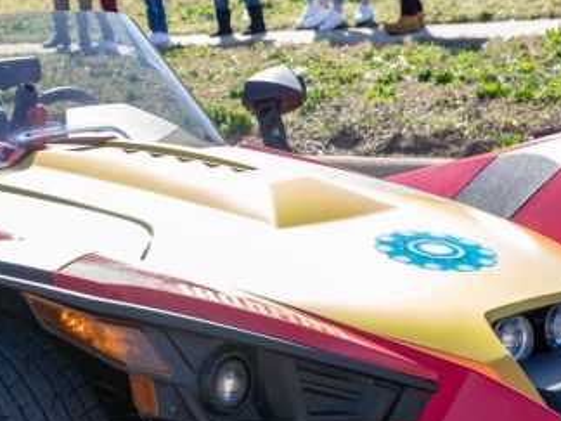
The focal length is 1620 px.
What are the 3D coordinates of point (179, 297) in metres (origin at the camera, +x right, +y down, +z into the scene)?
(-0.18, 0.15, 2.88)

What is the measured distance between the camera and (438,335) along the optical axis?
2.96 metres

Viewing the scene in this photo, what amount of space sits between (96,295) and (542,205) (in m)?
1.38

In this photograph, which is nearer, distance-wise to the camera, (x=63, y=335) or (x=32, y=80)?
(x=63, y=335)

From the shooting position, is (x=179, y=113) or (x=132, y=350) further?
(x=179, y=113)

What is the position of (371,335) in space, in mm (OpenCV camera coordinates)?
(161, 221, 2912)

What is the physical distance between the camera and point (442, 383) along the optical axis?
112 inches

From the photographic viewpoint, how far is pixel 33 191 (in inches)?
140

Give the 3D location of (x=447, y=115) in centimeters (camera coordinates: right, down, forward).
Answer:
(97, -56, 955)

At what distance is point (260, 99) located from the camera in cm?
462

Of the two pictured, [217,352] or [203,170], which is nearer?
[217,352]

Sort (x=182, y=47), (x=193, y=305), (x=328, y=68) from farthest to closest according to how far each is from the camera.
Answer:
1. (x=182, y=47)
2. (x=328, y=68)
3. (x=193, y=305)

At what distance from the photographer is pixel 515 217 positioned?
3874 mm

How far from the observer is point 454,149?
29.6ft

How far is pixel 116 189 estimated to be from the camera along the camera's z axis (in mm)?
3598

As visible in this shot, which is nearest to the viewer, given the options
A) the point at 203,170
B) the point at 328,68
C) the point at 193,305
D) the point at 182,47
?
the point at 193,305

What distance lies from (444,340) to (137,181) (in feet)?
3.20

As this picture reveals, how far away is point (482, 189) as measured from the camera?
4051mm

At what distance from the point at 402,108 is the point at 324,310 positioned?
22.9 feet

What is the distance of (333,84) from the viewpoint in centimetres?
1089

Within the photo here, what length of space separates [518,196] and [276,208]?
755 mm

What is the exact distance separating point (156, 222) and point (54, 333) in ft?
1.34

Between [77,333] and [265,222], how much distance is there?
572 millimetres
